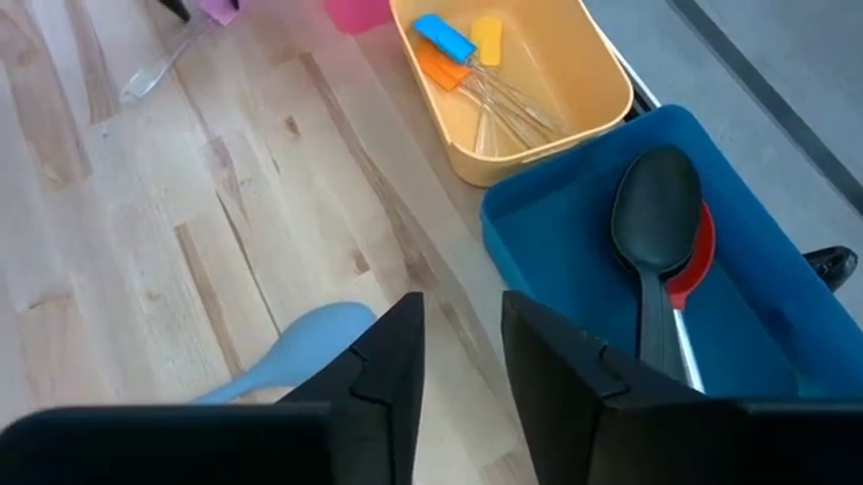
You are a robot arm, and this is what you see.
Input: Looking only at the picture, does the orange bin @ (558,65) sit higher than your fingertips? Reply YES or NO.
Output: YES.
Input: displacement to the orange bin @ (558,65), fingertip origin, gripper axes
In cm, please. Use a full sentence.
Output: For the tool tip to get to the orange bin @ (558,65), move it 10.6 cm right, 6.5 cm up and 33.2 cm forward.
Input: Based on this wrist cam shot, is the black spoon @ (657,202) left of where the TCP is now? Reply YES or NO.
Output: NO
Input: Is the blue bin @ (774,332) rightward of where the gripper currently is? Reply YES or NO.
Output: YES
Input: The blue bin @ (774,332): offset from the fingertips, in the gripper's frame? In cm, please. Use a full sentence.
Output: It's 26.4 cm right, 13.4 cm down and 20.4 cm forward in the gripper's frame.
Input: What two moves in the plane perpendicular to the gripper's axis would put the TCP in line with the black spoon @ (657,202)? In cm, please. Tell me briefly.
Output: Go 16.6 cm right and 3.6 cm down.
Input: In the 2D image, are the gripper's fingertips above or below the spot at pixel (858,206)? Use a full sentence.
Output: In the 2D image, the gripper's fingertips are below the spot at pixel (858,206).
